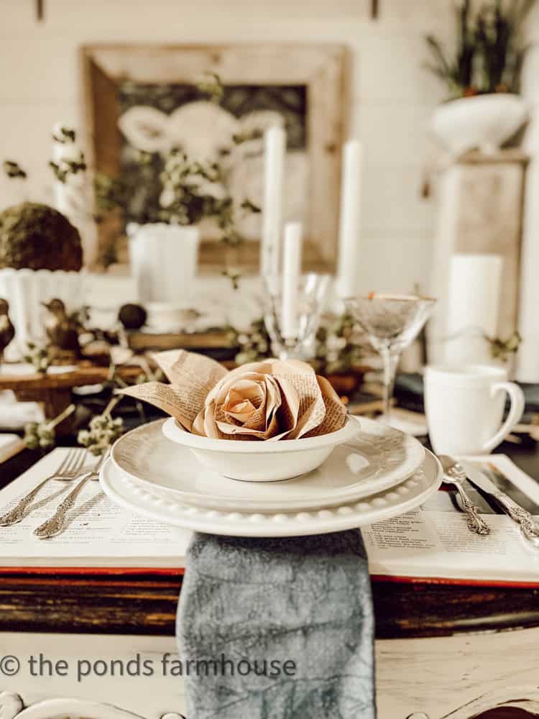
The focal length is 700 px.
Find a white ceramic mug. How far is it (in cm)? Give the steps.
Position in the image: (469, 408)
Edges: (426, 415), (523, 398)
Apparent size = sqrt((523 - 426)^2 + (415 - 398)^2) = 98 px
Actual size: about 10.6 cm
Distance from the camera = focal length * actual size / apparent size = 700 * 10.6 / 98 = 75.7 cm
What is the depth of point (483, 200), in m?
1.94
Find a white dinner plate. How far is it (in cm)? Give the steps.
Position in the image: (274, 520)
Edges: (116, 502), (438, 485)
Apparent size = sqrt((438 - 116)^2 + (502 - 485)^2) = 322 px
Actual size: about 23.6 cm
Distance from the camera = focal length * actual size / apparent size = 700 * 23.6 / 322 = 51.3 cm
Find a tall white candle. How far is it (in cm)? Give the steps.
Position in the image: (348, 220)
Edges: (346, 296), (353, 139)
Apparent size = sqrt((353 - 346)^2 + (296 - 139)^2) = 157 px
Actual size: about 24.6 cm
Distance from the camera = focal length * actual size / apparent size = 700 * 24.6 / 157 = 109.7 cm
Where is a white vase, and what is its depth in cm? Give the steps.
Position in the image: (479, 121)
Edges: (434, 131), (527, 111)
Apparent size = sqrt((527 - 434)^2 + (131 - 111)^2) = 95 px
Actual size: about 26.3 cm
Distance from the camera = focal length * actual size / apparent size = 700 * 26.3 / 95 = 193.8 cm
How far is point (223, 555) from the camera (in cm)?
51.5
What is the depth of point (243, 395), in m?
0.57
